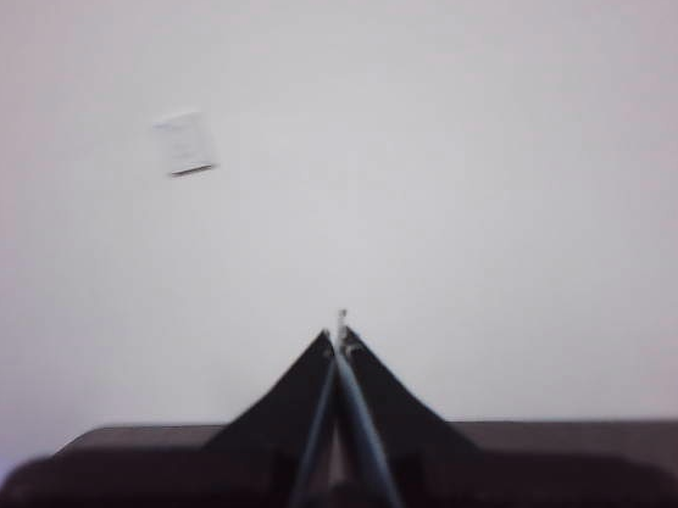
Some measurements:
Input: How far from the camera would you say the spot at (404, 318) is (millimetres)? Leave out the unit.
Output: 893
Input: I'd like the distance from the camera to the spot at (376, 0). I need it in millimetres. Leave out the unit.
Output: 776
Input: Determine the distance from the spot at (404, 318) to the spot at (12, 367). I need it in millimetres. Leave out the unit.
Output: 740
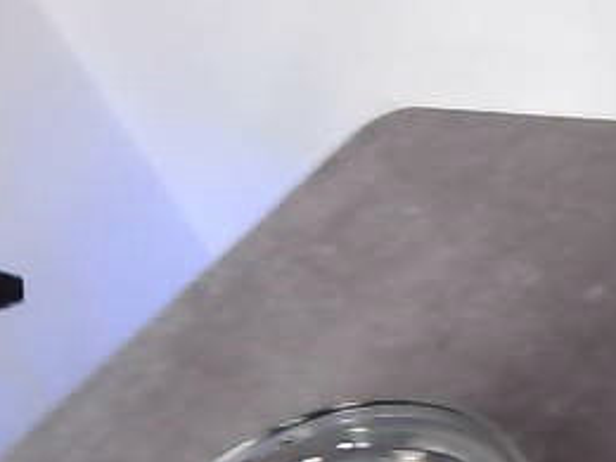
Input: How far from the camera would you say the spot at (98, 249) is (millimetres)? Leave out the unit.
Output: 1650
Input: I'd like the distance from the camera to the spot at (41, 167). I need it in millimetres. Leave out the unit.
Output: 1578
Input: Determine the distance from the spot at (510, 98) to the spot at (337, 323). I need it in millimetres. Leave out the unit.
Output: 294
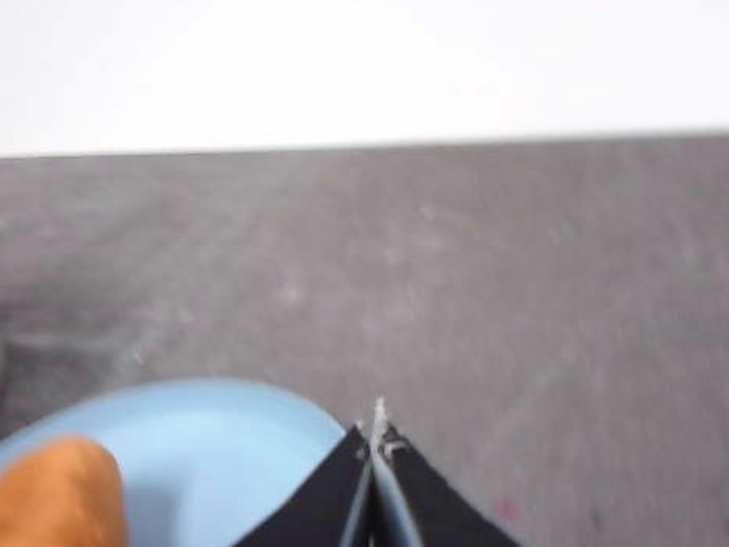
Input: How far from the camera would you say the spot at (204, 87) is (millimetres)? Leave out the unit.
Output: 798
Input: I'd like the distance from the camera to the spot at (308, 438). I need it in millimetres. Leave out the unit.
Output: 338
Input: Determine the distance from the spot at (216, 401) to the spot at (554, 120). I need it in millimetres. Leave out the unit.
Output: 507
